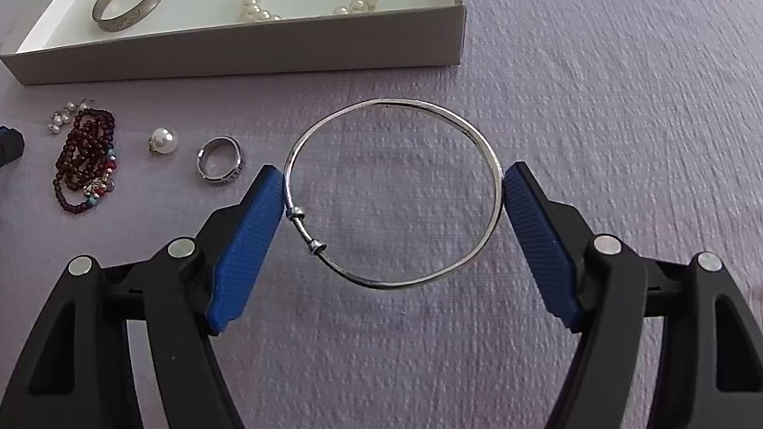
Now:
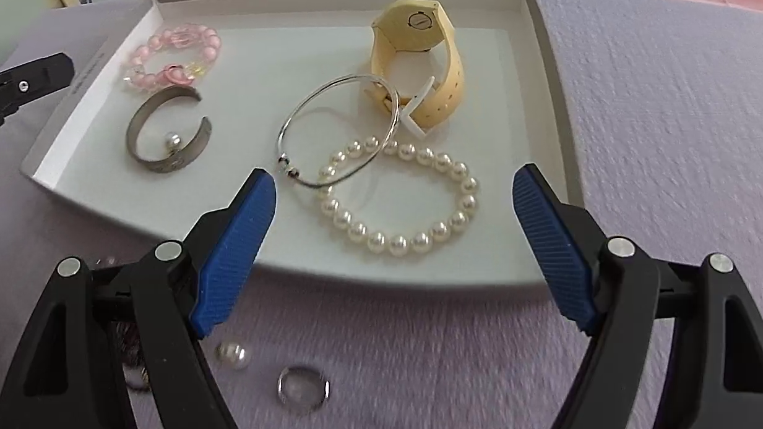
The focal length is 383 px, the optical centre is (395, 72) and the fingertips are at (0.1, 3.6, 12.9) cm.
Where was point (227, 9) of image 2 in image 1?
out of view
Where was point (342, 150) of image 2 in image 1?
out of view
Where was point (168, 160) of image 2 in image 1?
[127, 15]
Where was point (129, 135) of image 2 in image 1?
[95, 11]
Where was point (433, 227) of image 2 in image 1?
[336, 10]
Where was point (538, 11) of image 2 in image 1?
out of view
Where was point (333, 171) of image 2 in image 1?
out of view
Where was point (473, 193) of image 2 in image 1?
out of view
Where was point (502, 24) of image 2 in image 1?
out of view
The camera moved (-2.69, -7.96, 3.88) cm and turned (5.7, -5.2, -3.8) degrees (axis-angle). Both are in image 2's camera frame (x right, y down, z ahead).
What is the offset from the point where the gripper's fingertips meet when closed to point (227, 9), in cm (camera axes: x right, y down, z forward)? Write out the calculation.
Same point in image 1: out of view, so can't triangulate
Estimated depth ≈ 29.8 cm
Right of the camera ≈ -14.2 cm
Down from the camera ≈ -5.3 cm
From the fingertips = (right, down, depth) − fingertips = (-14.2, -5.3, 29.8) − (0.1, 3.6, 12.9) = (-14.3, -8.9, 16.9) cm
Between the fingers? no
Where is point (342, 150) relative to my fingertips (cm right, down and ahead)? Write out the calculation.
Same point in image 1: out of view, so can't triangulate
Estimated depth ≈ 19.1 cm
Right of the camera = (x − centre x) × depth / focal length = (342 − 395) × 19.1 / 383 = -2.6 cm
Down from the camera = (y − centre y) × depth / focal length = (150 − 72) × 19.1 / 383 = 3.9 cm
From the fingertips = (right, down, depth) − fingertips = (-2.6, 3.9, 19.1) − (0.1, 3.6, 12.9) = (-2.7, 0.3, 6.2) cm
Between the fingers? no
